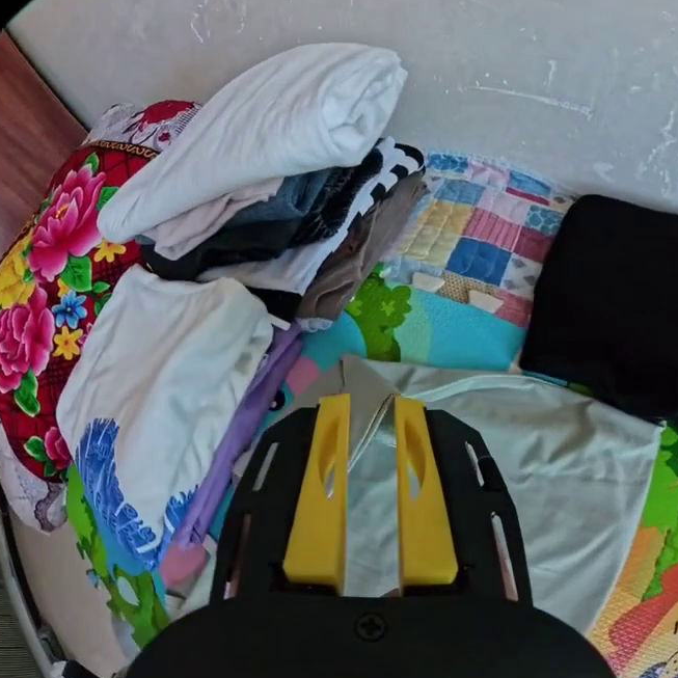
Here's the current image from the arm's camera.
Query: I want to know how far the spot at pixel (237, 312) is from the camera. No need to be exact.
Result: 330 millimetres or so.
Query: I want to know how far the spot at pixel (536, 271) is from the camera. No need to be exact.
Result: 406 millimetres or so.
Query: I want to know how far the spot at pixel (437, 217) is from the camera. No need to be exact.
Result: 518 millimetres or so.
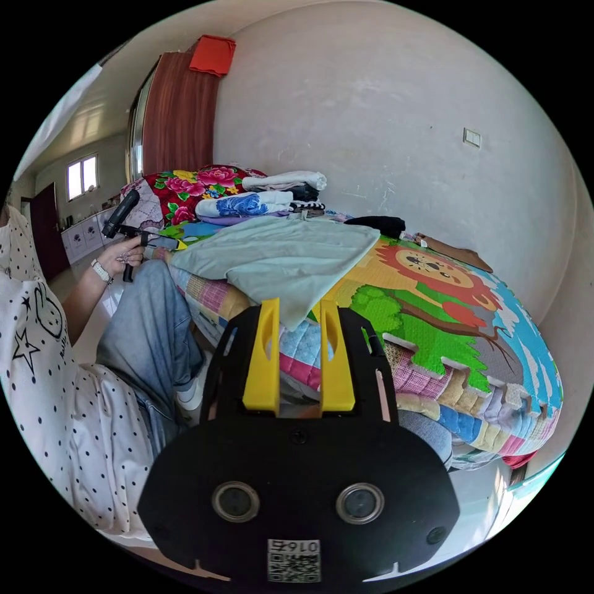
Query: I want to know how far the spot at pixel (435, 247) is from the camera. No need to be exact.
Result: 797 millimetres or so.
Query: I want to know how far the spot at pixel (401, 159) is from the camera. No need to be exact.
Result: 846 millimetres or so.
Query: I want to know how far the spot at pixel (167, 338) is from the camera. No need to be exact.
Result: 495 millimetres or so.
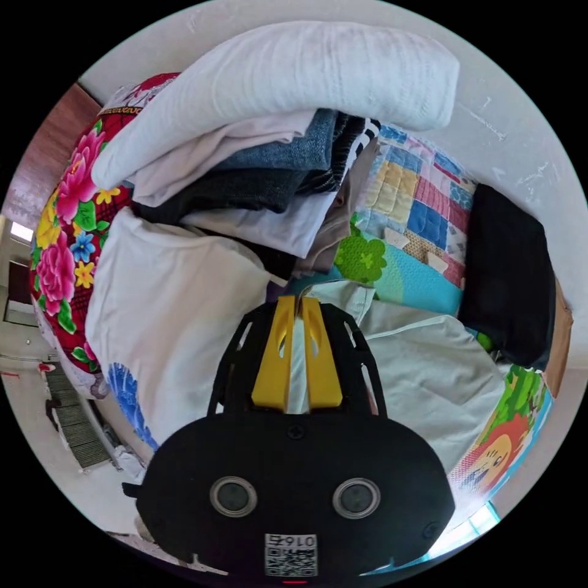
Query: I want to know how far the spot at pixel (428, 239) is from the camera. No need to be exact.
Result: 267 millimetres or so.
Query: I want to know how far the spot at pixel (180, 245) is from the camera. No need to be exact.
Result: 175 millimetres or so.
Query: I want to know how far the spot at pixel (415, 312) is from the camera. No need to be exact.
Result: 240 millimetres or so.
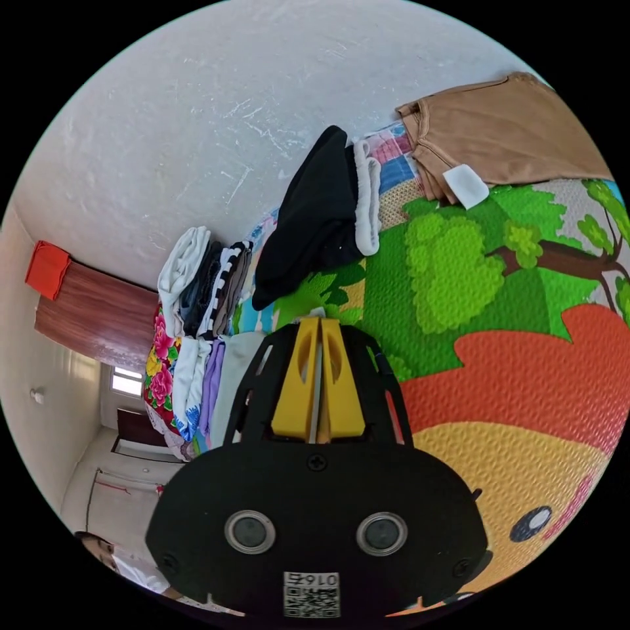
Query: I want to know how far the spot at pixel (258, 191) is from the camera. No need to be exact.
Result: 569 millimetres or so.
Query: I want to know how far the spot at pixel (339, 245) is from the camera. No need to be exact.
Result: 222 millimetres or so.
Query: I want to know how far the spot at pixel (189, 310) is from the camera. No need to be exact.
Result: 582 millimetres or so.
